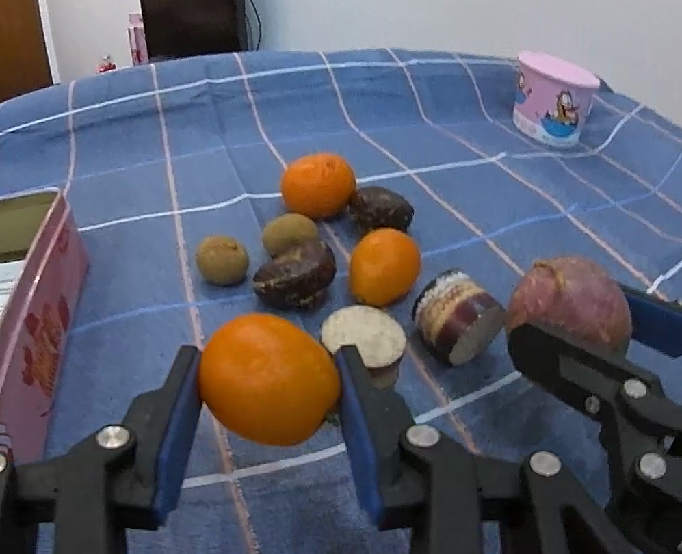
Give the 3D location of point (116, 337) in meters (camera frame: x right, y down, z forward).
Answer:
(-0.104, 0.030, 0.175)

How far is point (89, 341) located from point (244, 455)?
96mm

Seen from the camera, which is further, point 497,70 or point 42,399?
point 497,70

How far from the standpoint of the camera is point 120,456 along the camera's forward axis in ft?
0.223

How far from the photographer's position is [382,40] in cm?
122.0

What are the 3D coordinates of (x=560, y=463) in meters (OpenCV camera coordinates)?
(0.047, 0.039, 0.073)

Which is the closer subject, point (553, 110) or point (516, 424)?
point (516, 424)

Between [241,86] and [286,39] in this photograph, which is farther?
[286,39]

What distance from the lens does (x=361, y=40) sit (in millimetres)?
1268

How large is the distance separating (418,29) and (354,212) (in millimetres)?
1164

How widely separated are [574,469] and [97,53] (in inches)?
137.01

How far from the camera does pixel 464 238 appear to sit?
0.256 metres

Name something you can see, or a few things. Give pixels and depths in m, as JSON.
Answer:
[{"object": "blue checked cloth", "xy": [415, 113], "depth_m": 0.423}, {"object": "open pink tin", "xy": [60, 318], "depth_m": 0.165}, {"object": "pink cup", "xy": [552, 99], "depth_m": 0.378}]

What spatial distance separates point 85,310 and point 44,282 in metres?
0.036

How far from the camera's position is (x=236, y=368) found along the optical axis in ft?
0.328

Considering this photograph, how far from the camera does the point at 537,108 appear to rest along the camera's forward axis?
15.61 inches

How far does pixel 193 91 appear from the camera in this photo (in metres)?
0.354

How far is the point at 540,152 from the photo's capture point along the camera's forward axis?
0.384 m
